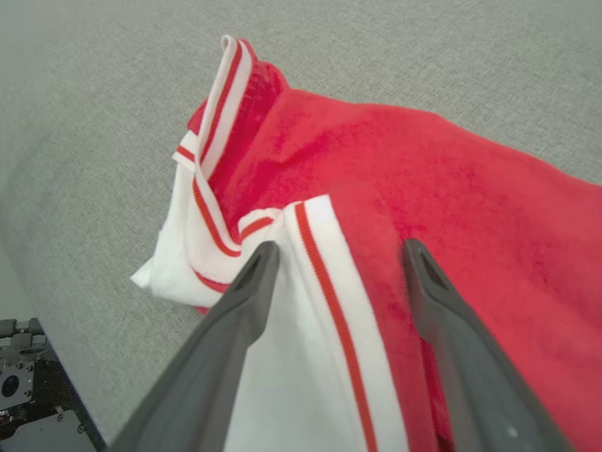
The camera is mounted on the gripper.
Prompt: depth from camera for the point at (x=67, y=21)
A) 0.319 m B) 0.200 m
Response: A

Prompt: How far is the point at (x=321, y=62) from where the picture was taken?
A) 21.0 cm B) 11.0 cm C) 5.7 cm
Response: A

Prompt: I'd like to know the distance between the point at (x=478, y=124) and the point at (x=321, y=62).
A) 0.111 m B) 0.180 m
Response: A

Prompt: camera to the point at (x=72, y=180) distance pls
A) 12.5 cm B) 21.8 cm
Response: B

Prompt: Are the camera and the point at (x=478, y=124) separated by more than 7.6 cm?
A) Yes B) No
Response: A

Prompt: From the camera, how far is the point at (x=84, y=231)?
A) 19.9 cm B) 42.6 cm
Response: A

